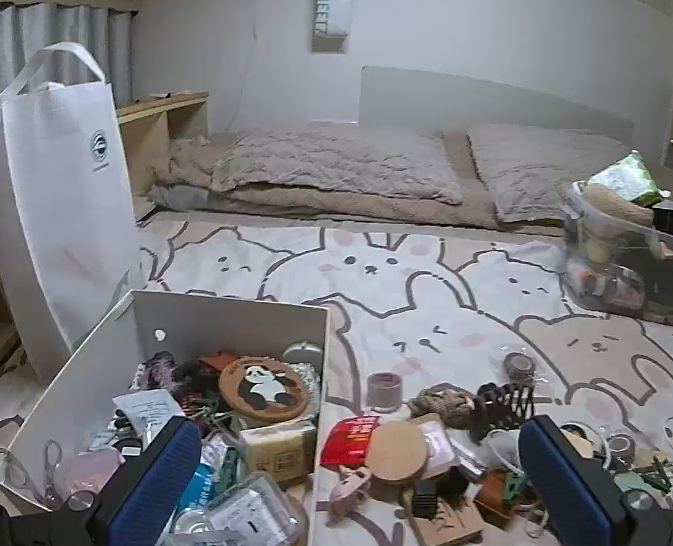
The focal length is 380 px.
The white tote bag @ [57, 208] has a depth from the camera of 14.5 inches.
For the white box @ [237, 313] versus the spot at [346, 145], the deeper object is the spot at [346, 145].
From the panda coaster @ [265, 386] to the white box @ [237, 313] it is 4.2 inches.
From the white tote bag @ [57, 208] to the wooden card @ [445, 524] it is 21.5 inches.
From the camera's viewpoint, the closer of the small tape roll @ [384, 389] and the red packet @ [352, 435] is the red packet.
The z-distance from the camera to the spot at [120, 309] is 16.1 inches.
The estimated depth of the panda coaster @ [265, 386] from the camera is 15.1 inches.
